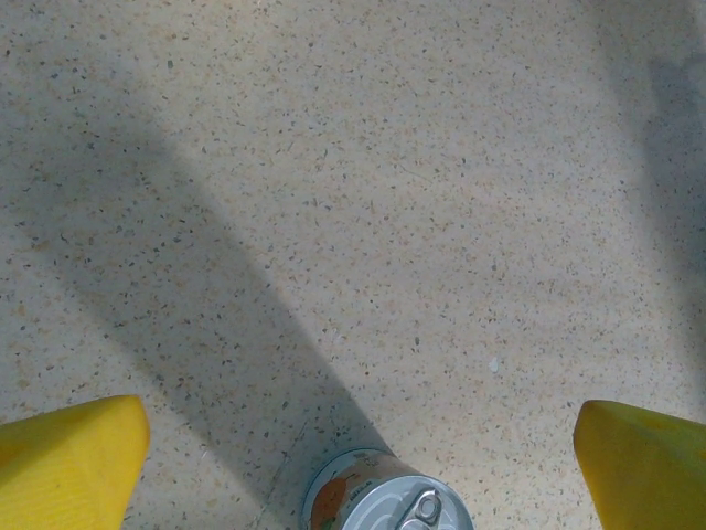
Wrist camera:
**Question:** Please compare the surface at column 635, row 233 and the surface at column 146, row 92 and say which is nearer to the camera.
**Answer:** the surface at column 146, row 92

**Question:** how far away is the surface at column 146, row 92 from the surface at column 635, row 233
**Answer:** 15.9in

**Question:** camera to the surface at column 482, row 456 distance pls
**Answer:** 11.4in

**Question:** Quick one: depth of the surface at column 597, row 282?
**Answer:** 13.9in

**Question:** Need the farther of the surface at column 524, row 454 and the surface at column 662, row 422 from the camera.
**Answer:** the surface at column 524, row 454

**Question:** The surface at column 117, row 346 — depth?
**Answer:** 8.9in

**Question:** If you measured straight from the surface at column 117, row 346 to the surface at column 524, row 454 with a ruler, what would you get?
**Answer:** 10.7in

